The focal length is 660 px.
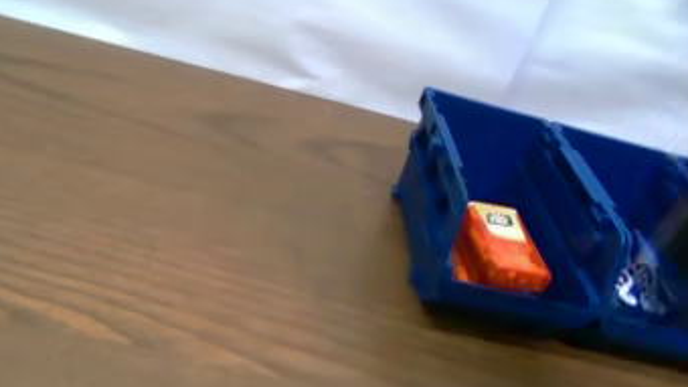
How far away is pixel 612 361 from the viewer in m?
0.418

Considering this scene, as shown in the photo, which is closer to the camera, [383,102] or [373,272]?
[373,272]

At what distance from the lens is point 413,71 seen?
0.607m

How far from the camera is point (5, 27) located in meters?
0.551

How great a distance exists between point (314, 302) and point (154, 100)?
0.797 ft

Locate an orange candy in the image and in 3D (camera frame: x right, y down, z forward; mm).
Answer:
[502, 244], at (94, 31, 405)

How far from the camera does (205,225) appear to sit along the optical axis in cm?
40.4

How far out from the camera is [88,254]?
0.350 meters

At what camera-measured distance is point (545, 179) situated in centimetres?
47.3

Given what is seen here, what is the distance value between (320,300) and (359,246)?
0.069 meters

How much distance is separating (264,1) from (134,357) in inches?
14.40

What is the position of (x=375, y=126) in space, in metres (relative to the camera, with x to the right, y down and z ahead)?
(0.027, -0.060, 0.605)

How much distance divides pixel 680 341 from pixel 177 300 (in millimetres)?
295

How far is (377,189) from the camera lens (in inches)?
20.12

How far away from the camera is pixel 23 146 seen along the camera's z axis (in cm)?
41.3

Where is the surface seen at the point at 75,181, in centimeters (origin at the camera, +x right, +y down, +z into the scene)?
(-17.0, -0.8, 40.1)

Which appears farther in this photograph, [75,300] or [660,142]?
[660,142]

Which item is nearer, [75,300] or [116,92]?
[75,300]
